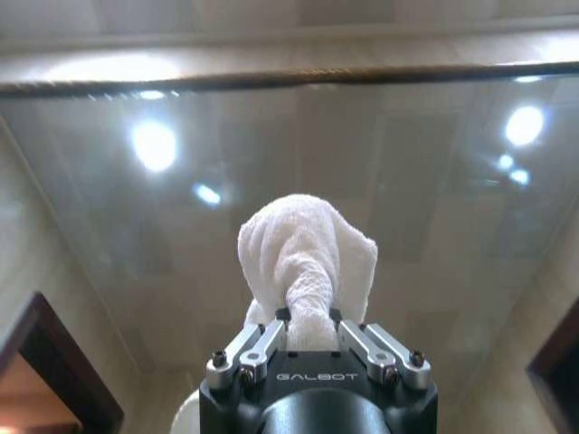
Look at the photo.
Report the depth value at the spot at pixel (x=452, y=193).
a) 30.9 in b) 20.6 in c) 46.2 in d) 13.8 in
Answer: c
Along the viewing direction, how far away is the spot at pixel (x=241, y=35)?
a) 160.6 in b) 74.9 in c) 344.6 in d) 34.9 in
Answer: d
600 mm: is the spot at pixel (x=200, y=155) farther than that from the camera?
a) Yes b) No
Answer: a
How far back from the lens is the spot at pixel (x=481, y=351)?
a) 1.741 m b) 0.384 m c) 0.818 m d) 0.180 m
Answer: a
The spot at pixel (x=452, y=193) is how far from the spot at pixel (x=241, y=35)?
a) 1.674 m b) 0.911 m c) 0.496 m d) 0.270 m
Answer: b
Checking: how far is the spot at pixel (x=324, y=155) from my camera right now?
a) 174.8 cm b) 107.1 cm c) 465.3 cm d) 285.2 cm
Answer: b
